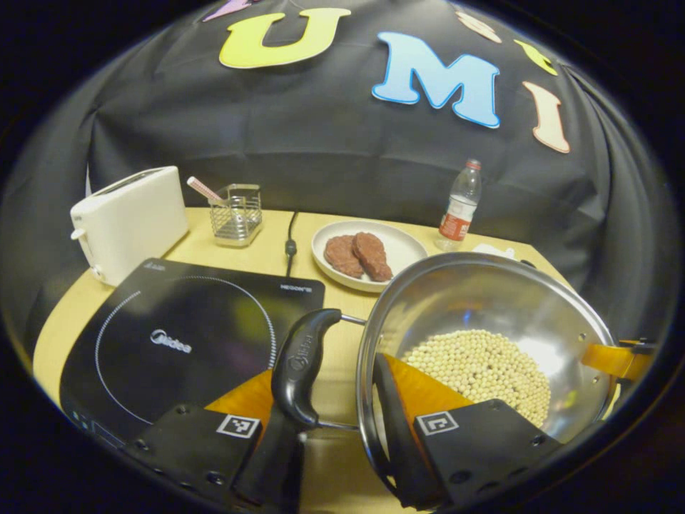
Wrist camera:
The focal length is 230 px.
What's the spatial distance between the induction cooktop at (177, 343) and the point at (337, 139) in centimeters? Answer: 54.1 centimeters.
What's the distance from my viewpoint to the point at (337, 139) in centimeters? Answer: 47.9 centimeters.
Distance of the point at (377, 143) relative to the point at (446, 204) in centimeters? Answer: 26.5 centimeters.
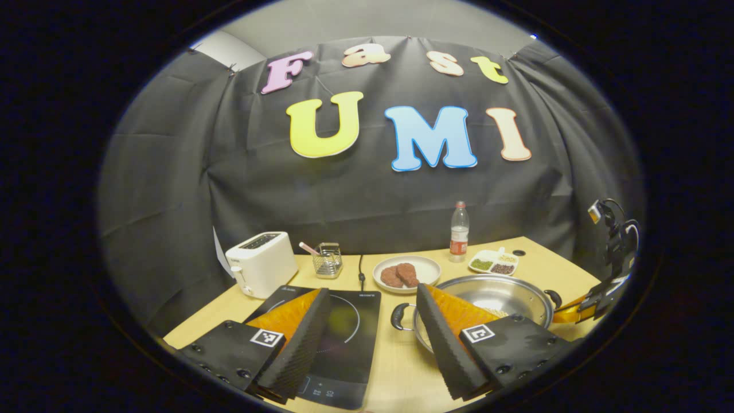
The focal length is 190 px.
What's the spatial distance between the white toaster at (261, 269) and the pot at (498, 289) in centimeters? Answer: 64.8 centimeters.
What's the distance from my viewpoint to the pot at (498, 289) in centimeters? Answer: 33.0 centimeters.
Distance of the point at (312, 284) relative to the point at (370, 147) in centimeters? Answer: 62.4 centimeters.
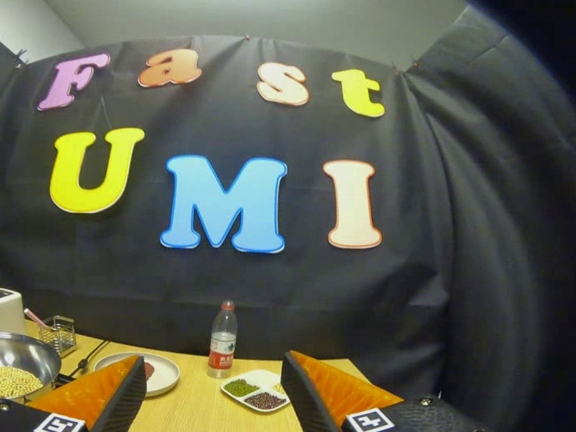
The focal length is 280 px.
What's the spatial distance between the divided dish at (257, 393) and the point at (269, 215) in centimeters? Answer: 50.8 centimeters.
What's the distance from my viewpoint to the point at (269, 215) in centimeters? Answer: 73.1 centimeters.
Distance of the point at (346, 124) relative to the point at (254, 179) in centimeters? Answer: 39.7 centimeters.
